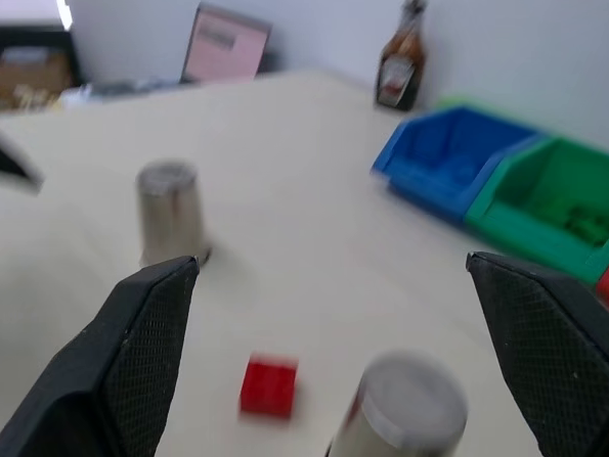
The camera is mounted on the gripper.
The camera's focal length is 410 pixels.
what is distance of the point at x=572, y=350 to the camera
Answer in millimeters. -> It's 66 millimeters away.
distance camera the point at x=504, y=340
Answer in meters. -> It's about 0.087 meters away.
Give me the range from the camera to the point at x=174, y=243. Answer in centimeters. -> Roughly 32.1 centimeters from the viewpoint.
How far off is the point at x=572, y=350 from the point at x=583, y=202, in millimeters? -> 488 millimeters
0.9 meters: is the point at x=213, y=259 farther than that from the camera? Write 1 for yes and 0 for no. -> 0
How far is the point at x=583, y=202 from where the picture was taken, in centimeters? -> Estimated at 46.6 centimeters.
